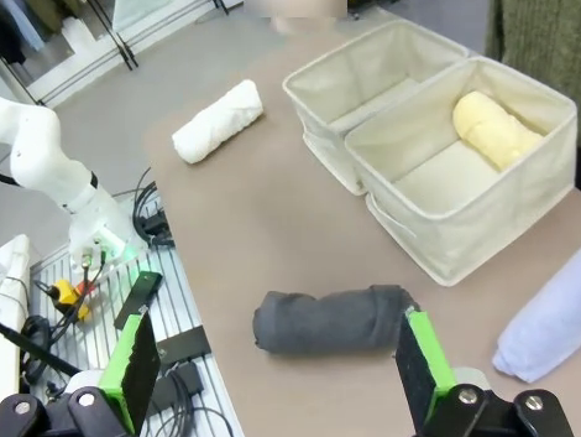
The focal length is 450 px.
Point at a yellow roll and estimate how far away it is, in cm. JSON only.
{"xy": [485, 125], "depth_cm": 62.6}
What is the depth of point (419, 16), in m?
2.772
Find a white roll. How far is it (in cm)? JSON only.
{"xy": [237, 109], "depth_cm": 94.8}
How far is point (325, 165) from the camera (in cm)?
81.2
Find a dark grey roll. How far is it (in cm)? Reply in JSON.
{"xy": [350, 321], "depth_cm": 51.1}
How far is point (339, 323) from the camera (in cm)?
51.5
